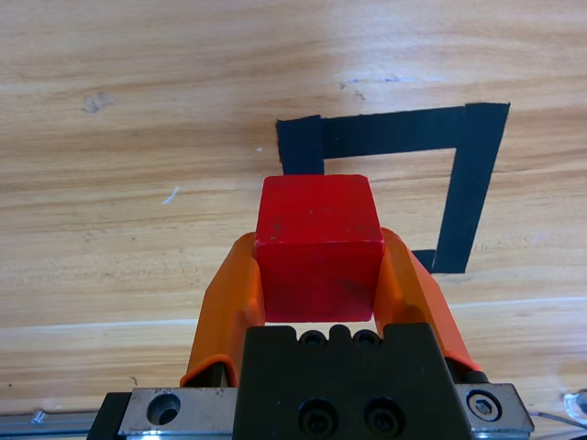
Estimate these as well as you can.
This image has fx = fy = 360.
**Question:** distance camera the red cube at (318, 245)
[A] 4.4 inches [B] 2.1 inches
**Answer:** A

**Question:** Can the hand, opened 0.84 inches, get around the red cube at (318, 245)?
[A] Yes [B] No
**Answer:** B

